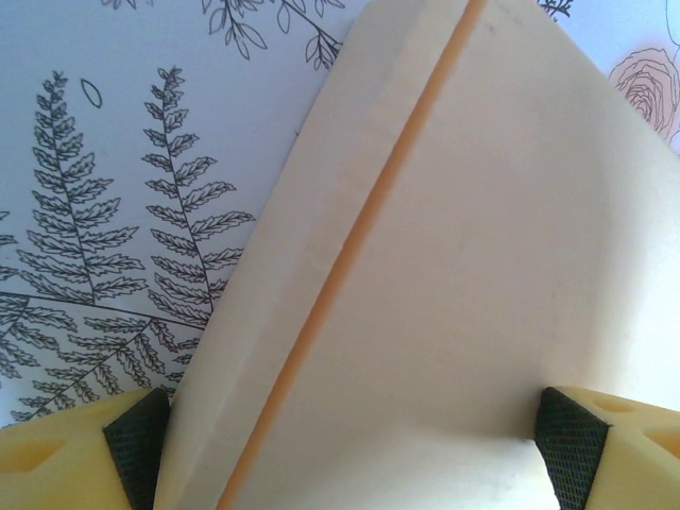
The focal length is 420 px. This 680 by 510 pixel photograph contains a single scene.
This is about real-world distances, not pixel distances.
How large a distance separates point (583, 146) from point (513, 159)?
0.083 feet

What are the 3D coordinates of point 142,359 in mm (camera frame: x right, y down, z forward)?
(-46, 24, 94)

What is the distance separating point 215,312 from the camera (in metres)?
0.094

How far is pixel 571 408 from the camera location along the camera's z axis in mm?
79

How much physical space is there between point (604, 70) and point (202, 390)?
13.9cm

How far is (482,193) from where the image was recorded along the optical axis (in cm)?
8.8

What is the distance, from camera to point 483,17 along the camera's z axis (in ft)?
0.259

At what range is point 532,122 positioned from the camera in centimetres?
9.1

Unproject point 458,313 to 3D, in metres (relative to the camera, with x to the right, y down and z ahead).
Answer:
(0.025, 0.013, 0.090)

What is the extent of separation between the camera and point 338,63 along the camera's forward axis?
9.0cm

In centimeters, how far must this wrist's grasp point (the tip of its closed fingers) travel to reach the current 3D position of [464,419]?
2.7

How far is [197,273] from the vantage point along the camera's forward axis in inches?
3.66

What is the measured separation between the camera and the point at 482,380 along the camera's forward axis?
0.314ft

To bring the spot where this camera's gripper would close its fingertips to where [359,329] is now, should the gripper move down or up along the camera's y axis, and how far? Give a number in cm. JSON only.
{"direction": "up", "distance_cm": 2.0}

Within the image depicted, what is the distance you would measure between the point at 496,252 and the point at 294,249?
0.047m

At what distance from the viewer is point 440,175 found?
82mm

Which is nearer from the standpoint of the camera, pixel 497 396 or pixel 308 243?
pixel 308 243

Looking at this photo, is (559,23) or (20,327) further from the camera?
(559,23)

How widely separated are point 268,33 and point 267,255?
0.152ft

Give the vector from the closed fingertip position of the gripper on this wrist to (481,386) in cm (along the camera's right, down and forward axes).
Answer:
(3.0, -0.4, 0.2)

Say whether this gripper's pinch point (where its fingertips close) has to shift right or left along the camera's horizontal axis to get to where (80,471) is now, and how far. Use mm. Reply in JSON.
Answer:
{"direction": "left", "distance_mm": 43}

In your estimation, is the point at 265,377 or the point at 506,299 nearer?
the point at 265,377

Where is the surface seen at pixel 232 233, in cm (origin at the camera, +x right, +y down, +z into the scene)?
(-2.5, -0.5, 9.4)

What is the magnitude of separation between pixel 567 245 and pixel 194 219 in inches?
3.51
